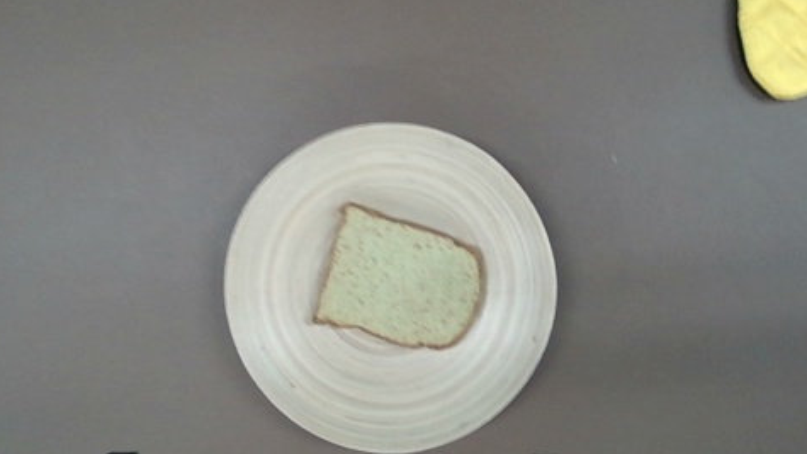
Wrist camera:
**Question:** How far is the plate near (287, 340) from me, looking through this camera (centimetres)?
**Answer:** 63.3 centimetres.

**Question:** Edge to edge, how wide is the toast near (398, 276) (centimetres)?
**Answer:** 14.6 centimetres.

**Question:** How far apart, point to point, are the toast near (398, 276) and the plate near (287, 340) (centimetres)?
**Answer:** 12.4 centimetres.

